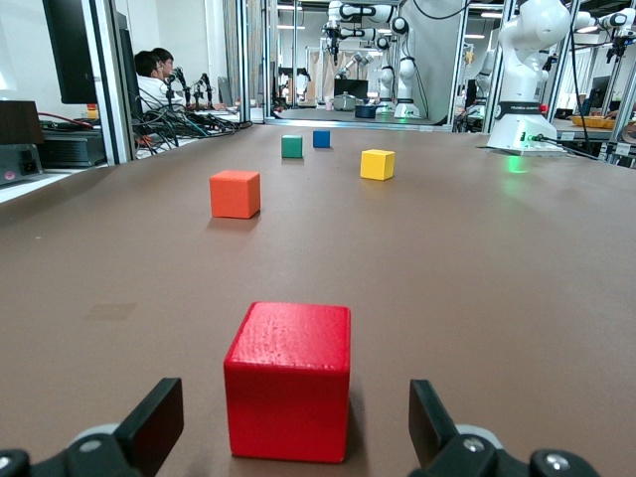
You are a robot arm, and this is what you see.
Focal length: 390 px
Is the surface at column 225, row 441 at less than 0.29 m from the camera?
Yes.

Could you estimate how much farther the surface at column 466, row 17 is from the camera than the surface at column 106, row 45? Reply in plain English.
The surface at column 466, row 17 is farther by 1.566 m.

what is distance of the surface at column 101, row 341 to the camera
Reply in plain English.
I'd say 0.230 m.

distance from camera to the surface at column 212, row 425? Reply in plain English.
Around 0.175 m.

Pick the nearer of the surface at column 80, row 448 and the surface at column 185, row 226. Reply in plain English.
The surface at column 80, row 448 is nearer.

